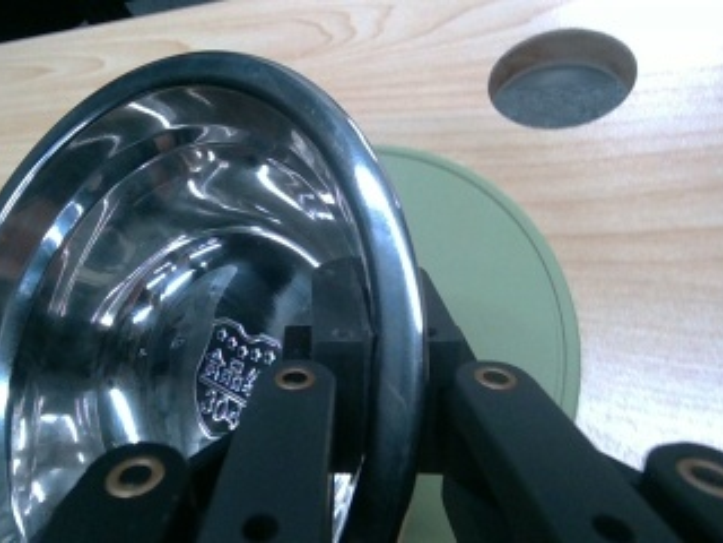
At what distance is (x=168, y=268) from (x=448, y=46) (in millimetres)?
146

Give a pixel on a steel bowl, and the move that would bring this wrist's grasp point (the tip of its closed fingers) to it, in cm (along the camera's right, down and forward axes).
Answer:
(161, 281), offset (-6.9, -0.3, 5.2)

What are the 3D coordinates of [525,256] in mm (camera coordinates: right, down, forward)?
(50, -5, 155)

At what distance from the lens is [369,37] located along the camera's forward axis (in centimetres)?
22.7

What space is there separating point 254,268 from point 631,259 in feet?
0.37

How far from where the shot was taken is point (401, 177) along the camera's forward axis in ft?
0.60

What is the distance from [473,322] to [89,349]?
0.13 m

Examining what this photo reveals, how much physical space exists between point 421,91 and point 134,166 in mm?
116

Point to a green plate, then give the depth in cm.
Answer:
(502, 281), 15.3 cm

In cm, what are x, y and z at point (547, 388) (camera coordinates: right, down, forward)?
(5.0, 3.1, 13.7)

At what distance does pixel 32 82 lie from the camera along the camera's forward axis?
308 millimetres

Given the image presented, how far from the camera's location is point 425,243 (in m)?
0.17

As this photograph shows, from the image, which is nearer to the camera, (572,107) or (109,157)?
(109,157)

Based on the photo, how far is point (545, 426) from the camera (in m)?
0.06

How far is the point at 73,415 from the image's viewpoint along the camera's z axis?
15.2 centimetres

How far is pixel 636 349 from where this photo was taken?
13.8 cm

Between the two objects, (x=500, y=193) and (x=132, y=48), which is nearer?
(x=500, y=193)

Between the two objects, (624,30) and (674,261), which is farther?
(624,30)

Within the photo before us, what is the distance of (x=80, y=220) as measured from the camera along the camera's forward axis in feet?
0.52
